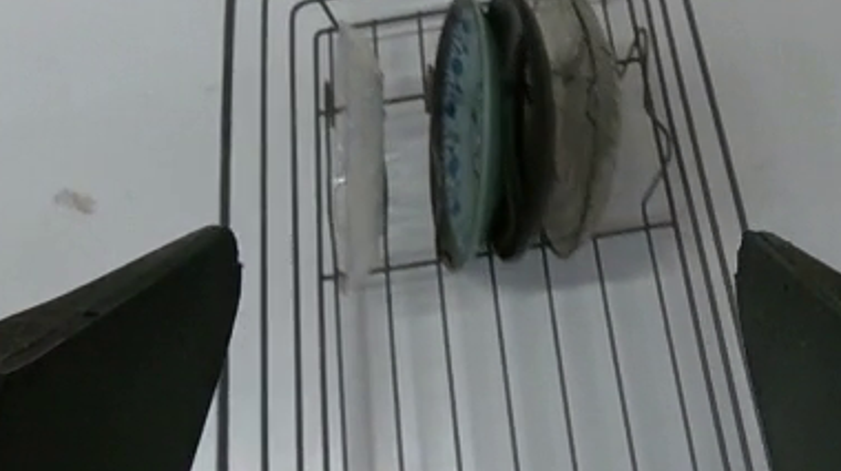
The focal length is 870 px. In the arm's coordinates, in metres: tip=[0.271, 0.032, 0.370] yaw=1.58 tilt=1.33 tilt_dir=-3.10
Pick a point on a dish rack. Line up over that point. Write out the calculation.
Dish rack: pixel (505, 469)
Where the gripper would land: (609, 459)
Gap right in the picture ≈ -0.056 m
Gap up in the picture ≈ -0.004 m
Picture right, in the arm's axes = (cos(yaw), sin(yaw)) = (cos(1.58), sin(1.58)) = (-0.009, 1.000)
Picture up, in the arm's axes = (-sin(yaw), cos(yaw)) = (-1.000, -0.009)
Move = gap right · picture right + gap up · picture up = -0.056 · (-0.009, 1.000) + (-0.004) · (-1.000, -0.009) = (0.005, -0.056) m
Target = tip + move = (0.271, 0.032) + (0.005, -0.056) = (0.276, -0.024) m
Distance to move = √(0.005² + (-0.056)²) = 0.056 m
Lined up to begin with (within 0.02 m)? 0.056 ≥ 0.02, so no
